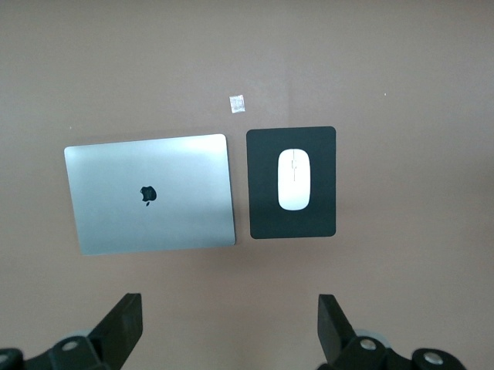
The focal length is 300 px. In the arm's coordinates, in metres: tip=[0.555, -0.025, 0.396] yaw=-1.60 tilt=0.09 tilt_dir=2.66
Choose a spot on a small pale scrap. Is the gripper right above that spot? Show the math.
Small pale scrap: pixel (237, 104)
Spot straight below the gripper: (252, 185)
Gap right in the image ≈ -0.024 m
Gap up in the image ≈ 0.147 m
Image right, in the arm's axes = (cos(yaw), sin(yaw)) = (cos(-1.60), sin(-1.60)) = (-0.029, -1.000)
Image up, in the arm's axes = (-sin(yaw), cos(yaw)) = (1.000, -0.029)
Move = gap right * image right + gap up * image up = -0.024 * (-0.029, -1.000) + 0.147 * (1.000, -0.029) = (0.148, 0.020) m
Target = tip + move = (0.555, -0.025) + (0.148, 0.020) = (0.703, -0.005) m
Length of the move = sqrt(0.148^2 + 0.020^2) = 0.149 m
Lined up (within 0.02 m)? 0.149 >= 0.02, so no
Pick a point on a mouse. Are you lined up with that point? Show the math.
Mouse: pixel (294, 163)
Spot straight below the gripper: (252, 185)
Gap right in the image ≈ 0.078 m
Gap up in the image ≈ 0.038 m
Image right, in the arm's axes = (cos(yaw), sin(yaw)) = (cos(-1.60), sin(-1.60)) = (-0.029, -1.000)
Image up, in the arm's axes = (-sin(yaw), cos(yaw)) = (1.000, -0.029)
Move = gap right * image right + gap up * image up = 0.078 * (-0.029, -1.000) + 0.038 * (1.000, -0.029) = (0.036, -0.079) m
Target = tip + move = (0.555, -0.025) + (0.036, -0.079) = (0.591, -0.104) m
Length of the move = sqrt(0.036^2 + (-0.079)^2) = 0.087 m
Lined up (within 0.02 m)? 0.087 >= 0.02, so no
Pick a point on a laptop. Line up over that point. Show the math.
Laptop: pixel (147, 194)
Spot straight below the gripper: (252, 185)
Gap right in the image ≈ -0.196 m
Gap up in the image ≈ -0.014 m
Image right, in the arm's axes = (cos(yaw), sin(yaw)) = (cos(-1.60), sin(-1.60)) = (-0.029, -1.000)
Image up, in the arm's axes = (-sin(yaw), cos(yaw)) = (1.000, -0.029)
Move = gap right * image right + gap up * image up = -0.196 * (-0.029, -1.000) + (-0.014) * (1.000, -0.029) = (-0.008, 0.196) m
Target = tip + move = (0.555, -0.025) + (-0.008, 0.196) = (0.547, 0.171) m
Length of the move = sqrt((-0.008)^2 + 0.196^2) = 0.196 m
Already lined up (within 0.02 m)? 0.196 >= 0.02, so no
